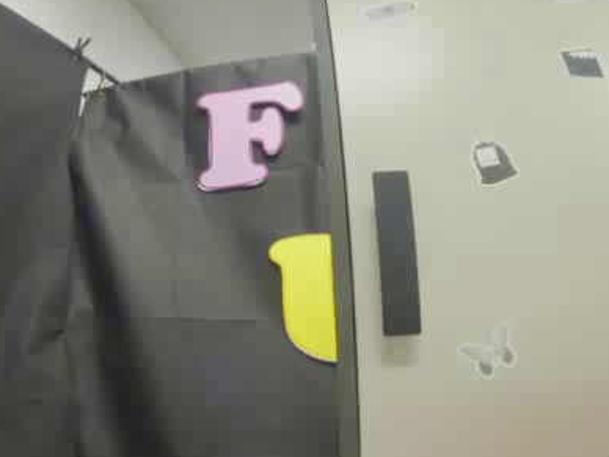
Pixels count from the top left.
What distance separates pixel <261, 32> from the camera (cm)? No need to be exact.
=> approximately 322 centimeters
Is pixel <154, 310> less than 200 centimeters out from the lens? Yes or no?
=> yes
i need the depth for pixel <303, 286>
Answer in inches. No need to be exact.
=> approximately 44 inches
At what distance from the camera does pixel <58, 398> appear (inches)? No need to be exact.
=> approximately 40 inches
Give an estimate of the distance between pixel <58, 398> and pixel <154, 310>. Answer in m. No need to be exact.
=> approximately 0.34 meters
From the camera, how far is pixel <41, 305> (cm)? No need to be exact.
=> approximately 105 centimeters
